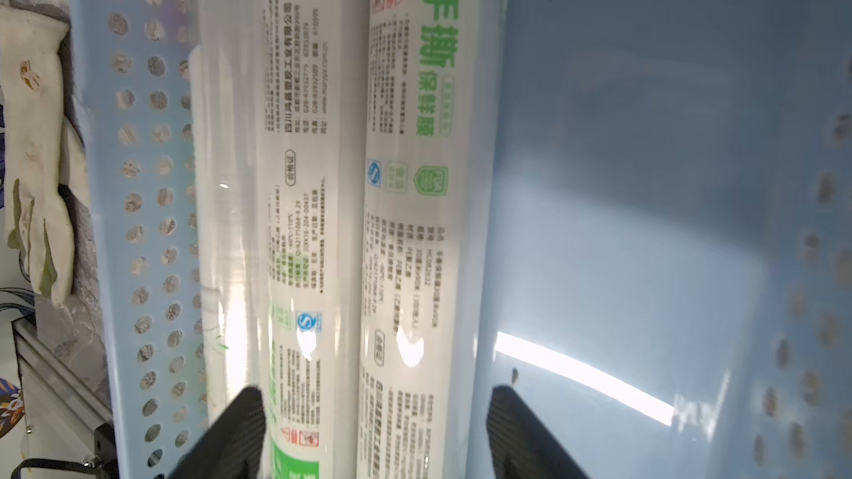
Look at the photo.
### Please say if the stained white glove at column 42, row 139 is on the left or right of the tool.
left

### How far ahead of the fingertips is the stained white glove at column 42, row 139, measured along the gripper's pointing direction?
10.1 inches

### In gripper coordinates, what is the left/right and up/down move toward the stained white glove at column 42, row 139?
11.9 inches left, then 0.9 inches down

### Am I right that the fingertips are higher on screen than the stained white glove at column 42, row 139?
no

